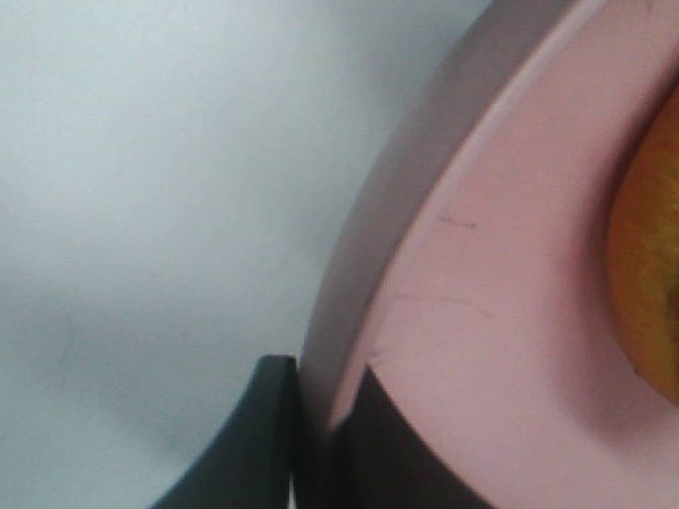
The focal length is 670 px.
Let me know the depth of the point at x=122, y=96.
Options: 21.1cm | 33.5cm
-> 21.1cm
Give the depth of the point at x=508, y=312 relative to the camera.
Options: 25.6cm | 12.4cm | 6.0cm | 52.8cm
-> 12.4cm
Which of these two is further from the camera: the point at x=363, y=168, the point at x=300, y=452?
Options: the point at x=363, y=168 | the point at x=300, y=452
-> the point at x=363, y=168
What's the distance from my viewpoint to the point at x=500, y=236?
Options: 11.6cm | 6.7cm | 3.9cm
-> 11.6cm
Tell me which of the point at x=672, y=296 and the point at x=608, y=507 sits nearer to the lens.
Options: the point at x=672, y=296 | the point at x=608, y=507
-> the point at x=672, y=296
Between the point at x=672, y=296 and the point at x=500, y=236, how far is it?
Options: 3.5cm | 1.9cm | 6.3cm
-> 3.5cm
